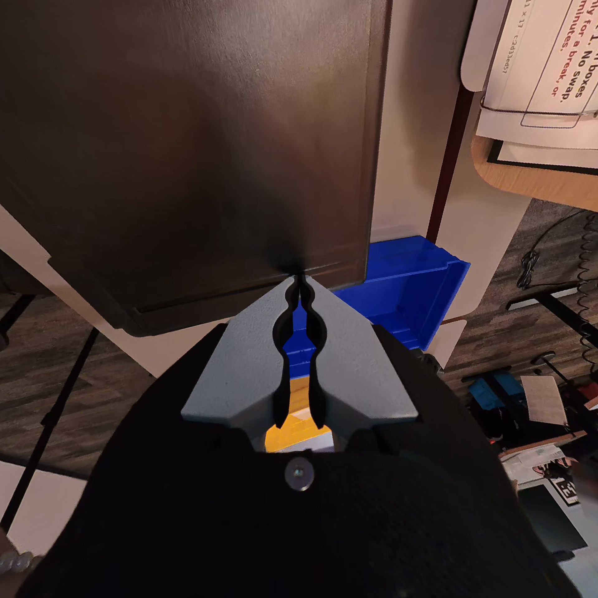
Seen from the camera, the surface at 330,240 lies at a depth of 14.3 centimeters.
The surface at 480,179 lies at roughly 37.2 centimeters from the camera.
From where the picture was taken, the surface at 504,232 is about 45.7 centimeters away.
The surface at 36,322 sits 125.1 centimeters from the camera.
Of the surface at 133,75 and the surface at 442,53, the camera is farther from the surface at 442,53.
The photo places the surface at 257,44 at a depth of 8.3 centimeters.
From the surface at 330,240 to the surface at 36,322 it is 173.5 centimeters.
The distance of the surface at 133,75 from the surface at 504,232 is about 57.1 centimeters.
